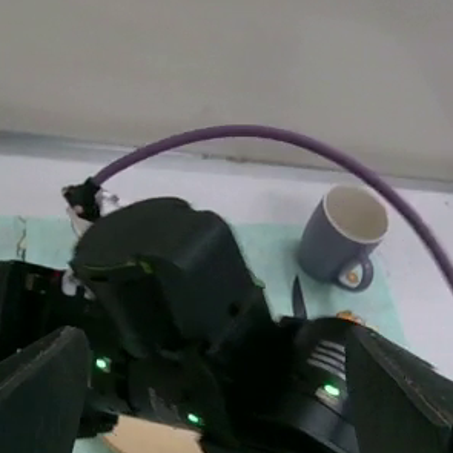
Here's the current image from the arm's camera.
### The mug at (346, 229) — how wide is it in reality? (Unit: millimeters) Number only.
83

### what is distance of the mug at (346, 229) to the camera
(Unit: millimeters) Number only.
698

